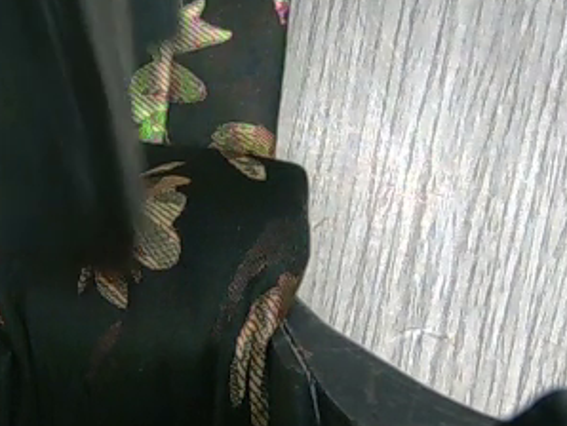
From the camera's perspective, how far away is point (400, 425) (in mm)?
73

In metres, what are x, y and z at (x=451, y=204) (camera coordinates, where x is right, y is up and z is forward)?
(0.034, 0.002, 0.163)

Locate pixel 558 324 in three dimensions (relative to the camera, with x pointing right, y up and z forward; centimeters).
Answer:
(5.7, -2.3, 16.9)

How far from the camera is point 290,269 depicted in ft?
0.377

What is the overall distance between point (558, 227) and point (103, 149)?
11.9 cm

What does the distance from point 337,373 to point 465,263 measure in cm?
8.1

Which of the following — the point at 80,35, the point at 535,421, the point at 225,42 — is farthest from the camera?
the point at 225,42

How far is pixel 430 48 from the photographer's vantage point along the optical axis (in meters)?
0.159

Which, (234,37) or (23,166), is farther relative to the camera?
(234,37)

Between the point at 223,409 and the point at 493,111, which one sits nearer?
the point at 223,409

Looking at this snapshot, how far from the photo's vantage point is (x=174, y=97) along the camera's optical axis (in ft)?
0.485

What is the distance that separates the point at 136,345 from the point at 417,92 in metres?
0.085

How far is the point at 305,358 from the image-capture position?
9.6 cm

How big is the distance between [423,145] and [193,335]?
0.076 m

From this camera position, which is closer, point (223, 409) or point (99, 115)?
point (99, 115)

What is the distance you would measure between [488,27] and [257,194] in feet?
0.238

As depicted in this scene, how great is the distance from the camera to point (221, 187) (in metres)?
0.115

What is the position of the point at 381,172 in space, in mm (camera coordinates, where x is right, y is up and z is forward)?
(20, 9, 161)

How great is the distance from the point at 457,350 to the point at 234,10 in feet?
0.281

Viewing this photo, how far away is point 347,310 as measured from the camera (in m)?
0.164

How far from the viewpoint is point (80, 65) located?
0.219 ft

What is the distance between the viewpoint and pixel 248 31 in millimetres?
150

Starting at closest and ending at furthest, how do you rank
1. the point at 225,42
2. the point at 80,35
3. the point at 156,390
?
1. the point at 80,35
2. the point at 156,390
3. the point at 225,42
